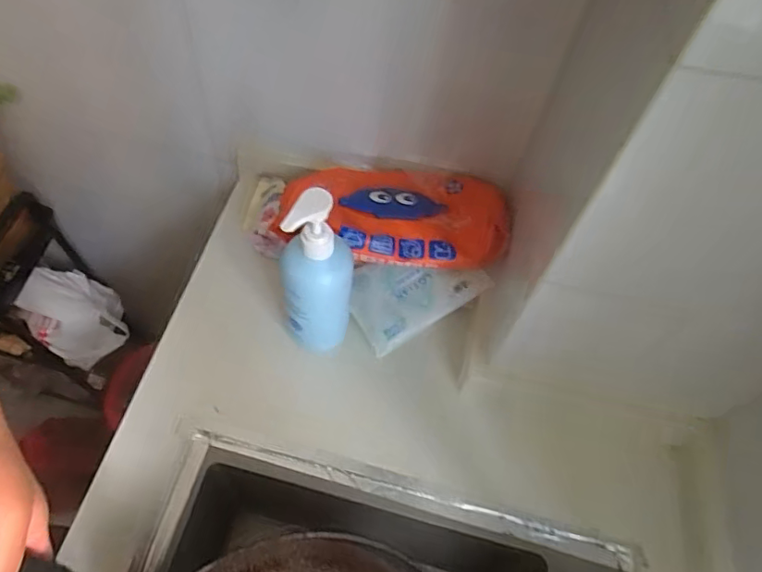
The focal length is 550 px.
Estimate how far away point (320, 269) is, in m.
0.518
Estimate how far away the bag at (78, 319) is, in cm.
102.0
